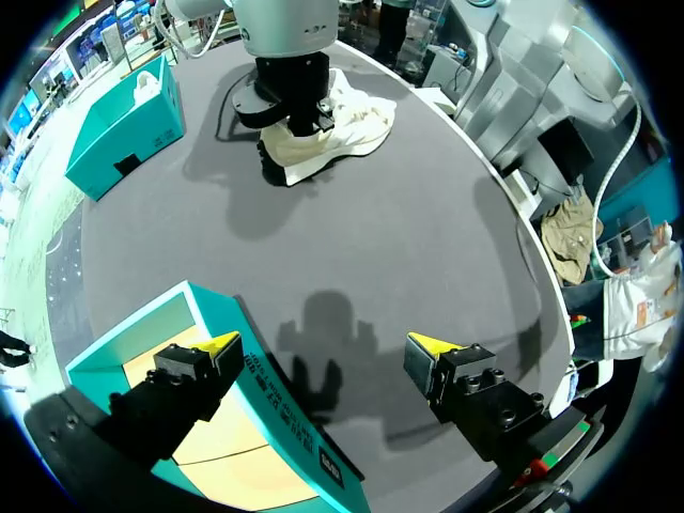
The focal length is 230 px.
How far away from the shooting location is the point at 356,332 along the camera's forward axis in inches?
12.06

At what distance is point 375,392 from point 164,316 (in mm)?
293

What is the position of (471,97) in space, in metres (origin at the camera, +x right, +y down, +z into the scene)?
(0.517, -0.597, 0.578)

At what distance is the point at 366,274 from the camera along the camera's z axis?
1.090 ft

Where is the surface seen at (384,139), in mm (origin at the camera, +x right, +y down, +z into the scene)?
(102, -241, 417)

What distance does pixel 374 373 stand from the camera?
291 mm

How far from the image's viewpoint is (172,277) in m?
0.30

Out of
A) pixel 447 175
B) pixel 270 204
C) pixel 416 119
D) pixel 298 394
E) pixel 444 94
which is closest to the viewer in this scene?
pixel 298 394

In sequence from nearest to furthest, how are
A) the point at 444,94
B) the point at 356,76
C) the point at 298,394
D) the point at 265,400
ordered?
the point at 265,400
the point at 298,394
the point at 356,76
the point at 444,94

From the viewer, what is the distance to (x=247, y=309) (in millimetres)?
299

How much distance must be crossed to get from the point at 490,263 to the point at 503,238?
3.31 inches

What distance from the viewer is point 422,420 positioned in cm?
27.2

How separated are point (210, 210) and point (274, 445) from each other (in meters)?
0.35

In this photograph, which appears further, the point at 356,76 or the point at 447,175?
the point at 356,76

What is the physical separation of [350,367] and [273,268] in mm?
179

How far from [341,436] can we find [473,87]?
106.3 cm

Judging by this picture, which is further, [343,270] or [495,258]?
[495,258]

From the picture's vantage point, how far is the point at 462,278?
0.35 m

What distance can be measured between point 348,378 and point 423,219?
0.29 metres

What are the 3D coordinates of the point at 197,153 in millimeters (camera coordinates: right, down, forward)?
(-282, -210, 367)

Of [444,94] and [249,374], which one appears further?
[444,94]

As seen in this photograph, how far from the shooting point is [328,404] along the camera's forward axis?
272 mm

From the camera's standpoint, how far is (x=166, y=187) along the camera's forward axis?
339mm
